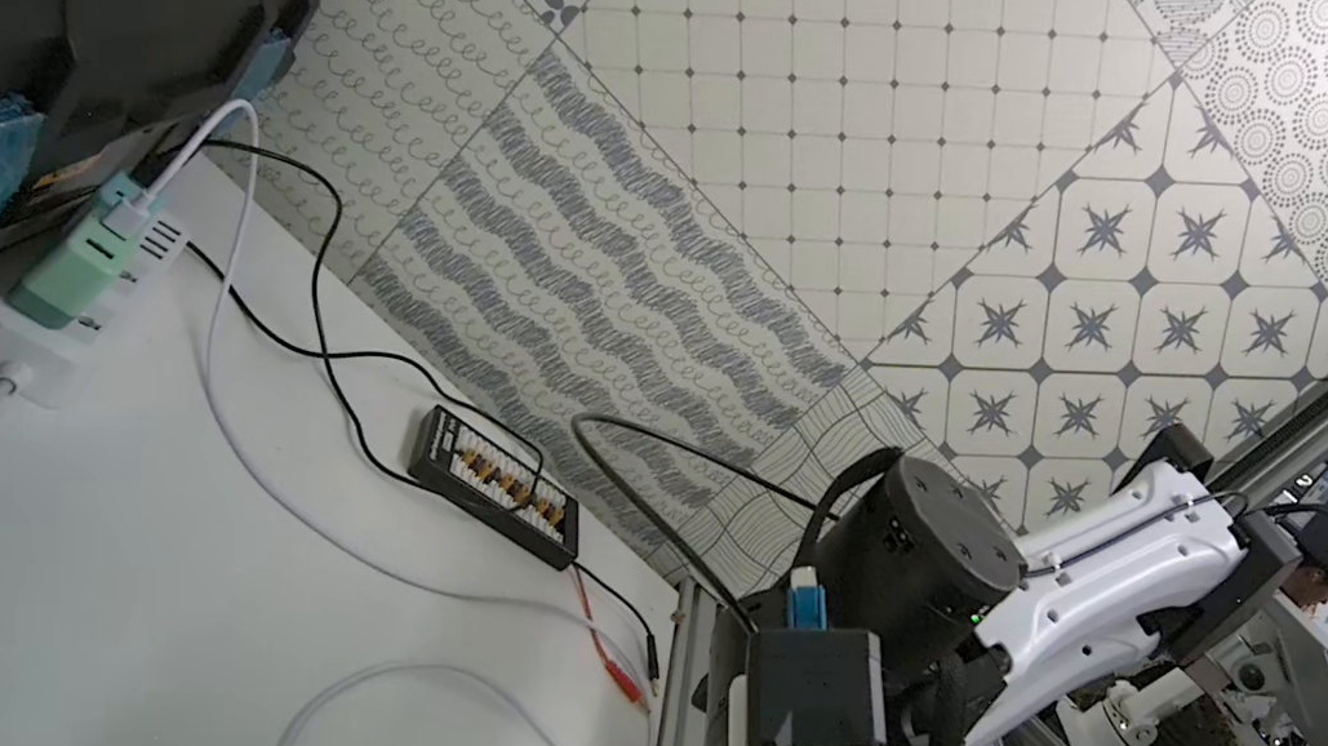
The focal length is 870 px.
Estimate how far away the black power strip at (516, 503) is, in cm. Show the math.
True size ≈ 14.5 cm
Opposite edges: (418, 435), (577, 546)
Apparent size = √((577 - 418)² + (546 - 435)²) = 194 px
Depth = focal length × true size / apparent size = 870 × 14.5 / 194 = 65.0 cm
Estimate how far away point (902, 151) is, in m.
0.718
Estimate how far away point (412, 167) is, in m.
0.722
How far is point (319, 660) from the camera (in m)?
0.464
